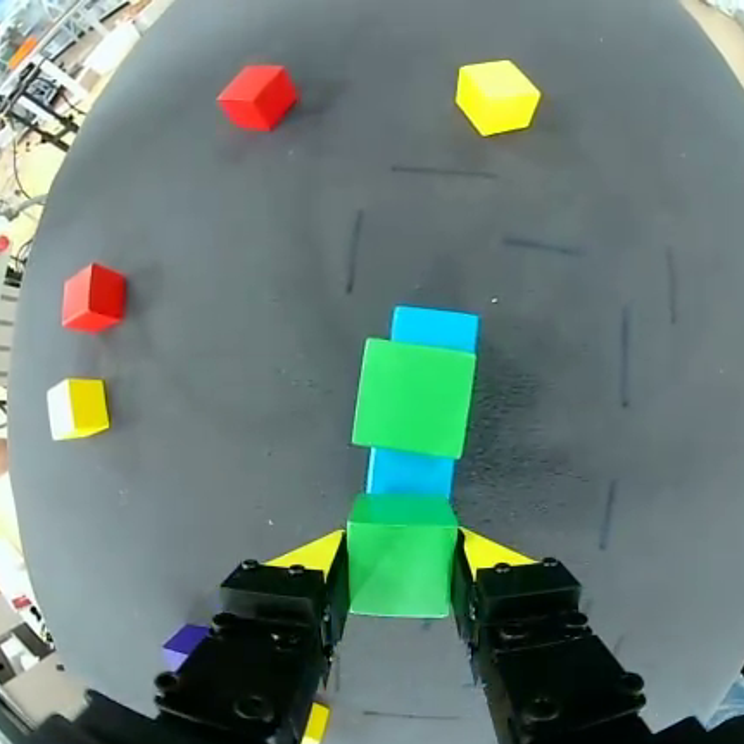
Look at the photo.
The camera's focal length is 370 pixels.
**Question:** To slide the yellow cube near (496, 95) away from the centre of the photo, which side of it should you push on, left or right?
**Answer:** left

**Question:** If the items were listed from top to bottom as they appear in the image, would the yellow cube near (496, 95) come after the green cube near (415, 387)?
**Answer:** no

